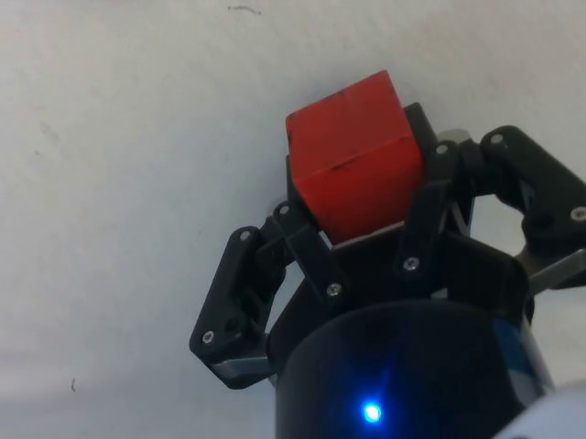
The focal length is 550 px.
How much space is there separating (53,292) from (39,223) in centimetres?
6.2

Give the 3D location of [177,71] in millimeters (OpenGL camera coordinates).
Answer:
(-63, 84, -298)

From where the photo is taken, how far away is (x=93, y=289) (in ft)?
1.297

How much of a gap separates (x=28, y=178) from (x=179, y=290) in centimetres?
12.4

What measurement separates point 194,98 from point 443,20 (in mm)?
137

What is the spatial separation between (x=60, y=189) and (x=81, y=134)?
43mm

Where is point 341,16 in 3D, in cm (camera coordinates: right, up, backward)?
(2.4, 10.8, -28.3)

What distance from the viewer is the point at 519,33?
29.3 centimetres

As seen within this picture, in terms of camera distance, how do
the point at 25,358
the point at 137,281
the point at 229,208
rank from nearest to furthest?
the point at 229,208 < the point at 137,281 < the point at 25,358

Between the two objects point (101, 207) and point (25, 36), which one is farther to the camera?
point (101, 207)

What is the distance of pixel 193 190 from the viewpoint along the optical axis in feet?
1.134

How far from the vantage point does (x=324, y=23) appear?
0.285 meters

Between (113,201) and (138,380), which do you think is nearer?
(113,201)

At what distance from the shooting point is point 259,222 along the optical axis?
362 mm

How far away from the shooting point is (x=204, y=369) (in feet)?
1.495

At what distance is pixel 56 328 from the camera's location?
1.374ft

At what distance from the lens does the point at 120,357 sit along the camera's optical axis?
44.2 centimetres

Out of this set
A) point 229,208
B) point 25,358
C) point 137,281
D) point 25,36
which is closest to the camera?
point 25,36

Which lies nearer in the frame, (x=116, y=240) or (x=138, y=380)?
(x=116, y=240)

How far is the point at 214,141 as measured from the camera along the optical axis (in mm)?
325

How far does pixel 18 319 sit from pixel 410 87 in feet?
1.047

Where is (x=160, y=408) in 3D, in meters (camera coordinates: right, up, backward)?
(-0.116, -0.155, -0.487)

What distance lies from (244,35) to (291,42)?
0.025m
